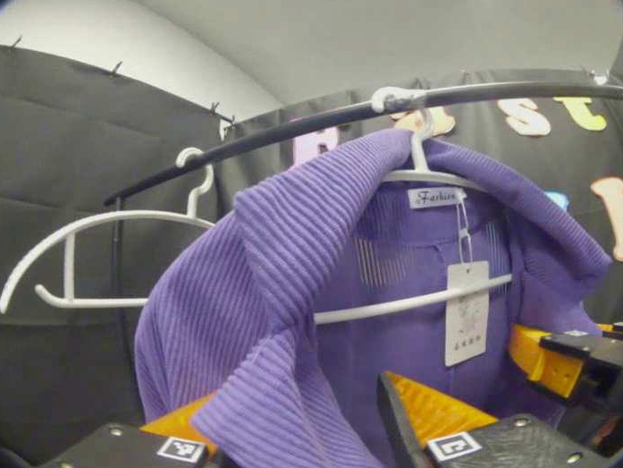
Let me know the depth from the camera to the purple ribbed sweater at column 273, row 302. Around 8.2 centimetres
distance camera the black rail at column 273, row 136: Around 28.4 centimetres
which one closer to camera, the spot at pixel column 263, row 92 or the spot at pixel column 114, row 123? The spot at pixel column 114, row 123
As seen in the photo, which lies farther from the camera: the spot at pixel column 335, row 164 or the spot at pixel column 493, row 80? The spot at pixel column 493, row 80
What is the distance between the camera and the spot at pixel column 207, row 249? Around 13.8 centimetres
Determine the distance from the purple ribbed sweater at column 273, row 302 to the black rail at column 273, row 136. Around 24.7 centimetres
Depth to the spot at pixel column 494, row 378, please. Around 18.6 centimetres
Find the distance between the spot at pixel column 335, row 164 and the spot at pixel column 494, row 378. Around 24.8 centimetres
